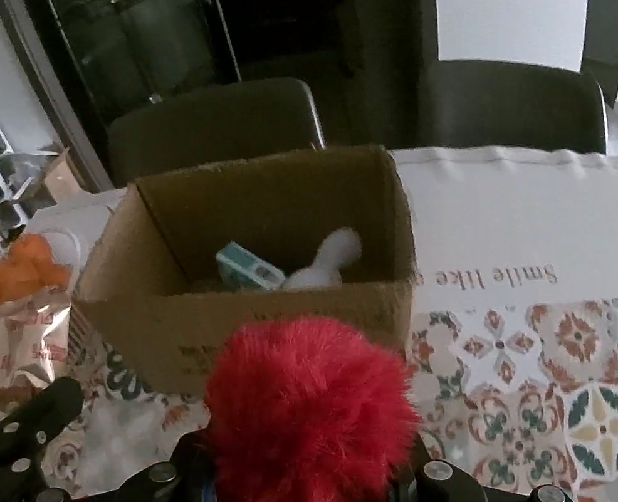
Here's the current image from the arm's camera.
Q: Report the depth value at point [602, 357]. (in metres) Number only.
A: 0.290
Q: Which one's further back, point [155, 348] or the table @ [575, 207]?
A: table @ [575, 207]
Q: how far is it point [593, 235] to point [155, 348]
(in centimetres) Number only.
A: 50.6
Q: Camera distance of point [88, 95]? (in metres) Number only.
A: 1.393
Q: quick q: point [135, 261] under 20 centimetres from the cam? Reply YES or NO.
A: NO
